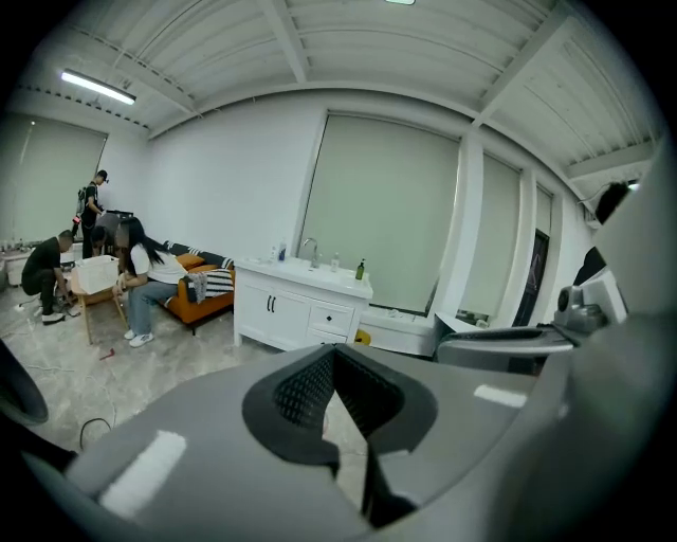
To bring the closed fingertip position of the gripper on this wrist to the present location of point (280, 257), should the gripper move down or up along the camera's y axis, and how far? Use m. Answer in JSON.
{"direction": "up", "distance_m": 0.146}

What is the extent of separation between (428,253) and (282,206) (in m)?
1.590

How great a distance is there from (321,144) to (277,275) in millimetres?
1534

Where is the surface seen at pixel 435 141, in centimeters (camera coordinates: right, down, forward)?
(115.5, -145.3, 137.1)

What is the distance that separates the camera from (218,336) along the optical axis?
1267 mm

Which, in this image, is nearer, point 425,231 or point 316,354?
point 316,354

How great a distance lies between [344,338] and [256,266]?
80.0 centimetres

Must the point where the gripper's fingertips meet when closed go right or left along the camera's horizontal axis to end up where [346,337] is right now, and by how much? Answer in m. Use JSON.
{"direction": "right", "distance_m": 0.075}

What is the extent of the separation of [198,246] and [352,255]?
1.978 metres

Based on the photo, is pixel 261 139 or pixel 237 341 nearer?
pixel 237 341

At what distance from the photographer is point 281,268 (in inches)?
45.29

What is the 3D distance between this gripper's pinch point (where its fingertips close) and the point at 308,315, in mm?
1032

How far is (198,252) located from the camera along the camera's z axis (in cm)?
164.3

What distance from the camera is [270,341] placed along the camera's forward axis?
1167mm

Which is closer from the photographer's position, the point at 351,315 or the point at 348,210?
the point at 351,315

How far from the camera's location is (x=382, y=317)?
151.2cm

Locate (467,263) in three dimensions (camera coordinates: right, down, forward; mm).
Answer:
(1339, -46, 1349)

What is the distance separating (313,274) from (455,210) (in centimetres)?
164.4

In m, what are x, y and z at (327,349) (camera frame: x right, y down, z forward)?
(-0.004, 0.049, 0.089)

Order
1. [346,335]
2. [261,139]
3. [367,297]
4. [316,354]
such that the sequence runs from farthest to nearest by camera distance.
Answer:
[261,139]
[346,335]
[367,297]
[316,354]

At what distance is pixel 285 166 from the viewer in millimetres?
1450

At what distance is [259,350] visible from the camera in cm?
125.6

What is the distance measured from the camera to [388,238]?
1.583 meters

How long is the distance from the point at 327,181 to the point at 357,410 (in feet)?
5.922

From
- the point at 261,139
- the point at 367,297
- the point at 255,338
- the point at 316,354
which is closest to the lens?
the point at 316,354

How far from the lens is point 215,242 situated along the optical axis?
1.664 metres

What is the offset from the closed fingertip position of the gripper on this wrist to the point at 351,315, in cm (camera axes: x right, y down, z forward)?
(10.6, 27.2, 93.3)
